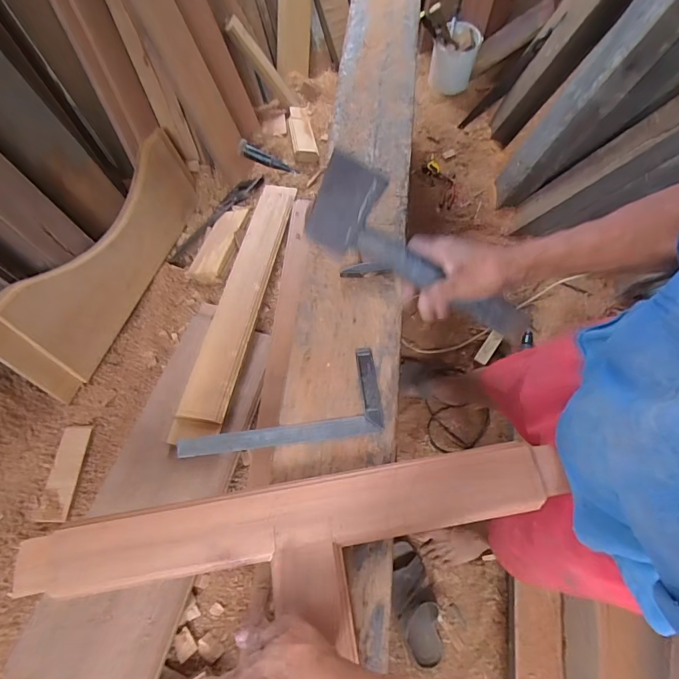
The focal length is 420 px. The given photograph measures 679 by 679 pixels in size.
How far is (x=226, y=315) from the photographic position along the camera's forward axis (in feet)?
2.83

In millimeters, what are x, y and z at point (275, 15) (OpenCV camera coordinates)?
(-211, -1062, 1367)

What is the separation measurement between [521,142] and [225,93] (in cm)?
108.9

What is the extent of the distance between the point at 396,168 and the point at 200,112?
0.55 metres

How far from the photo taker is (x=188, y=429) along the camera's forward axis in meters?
0.75

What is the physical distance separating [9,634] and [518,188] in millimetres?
1734

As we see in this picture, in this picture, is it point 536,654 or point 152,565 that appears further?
point 536,654

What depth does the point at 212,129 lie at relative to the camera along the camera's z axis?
3.519 ft

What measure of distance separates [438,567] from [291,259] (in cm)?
90.8

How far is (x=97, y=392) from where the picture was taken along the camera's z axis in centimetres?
79.0

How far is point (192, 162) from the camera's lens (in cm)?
117.2

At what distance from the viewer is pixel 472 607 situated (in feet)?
3.58

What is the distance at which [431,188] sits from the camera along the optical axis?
64.21 inches

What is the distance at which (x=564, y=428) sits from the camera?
53.4cm

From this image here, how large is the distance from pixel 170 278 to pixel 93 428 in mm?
387

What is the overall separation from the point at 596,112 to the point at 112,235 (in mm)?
1374

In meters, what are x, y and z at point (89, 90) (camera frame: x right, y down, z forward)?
(-0.544, -0.541, 0.906)

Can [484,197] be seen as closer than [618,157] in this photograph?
No

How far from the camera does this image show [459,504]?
0.54 m

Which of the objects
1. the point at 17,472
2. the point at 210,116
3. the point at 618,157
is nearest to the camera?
the point at 17,472

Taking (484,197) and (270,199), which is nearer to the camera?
(270,199)

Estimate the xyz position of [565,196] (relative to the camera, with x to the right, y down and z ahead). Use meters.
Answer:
(0.739, -0.468, 1.367)

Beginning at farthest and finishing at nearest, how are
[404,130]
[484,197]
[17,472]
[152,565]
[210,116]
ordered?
[484,197] > [210,116] > [404,130] > [17,472] > [152,565]
